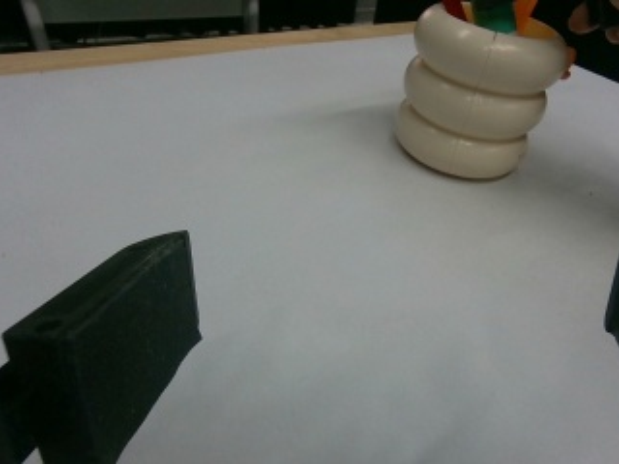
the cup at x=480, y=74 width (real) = 9.6 cm
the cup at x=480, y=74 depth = 25.4 cm
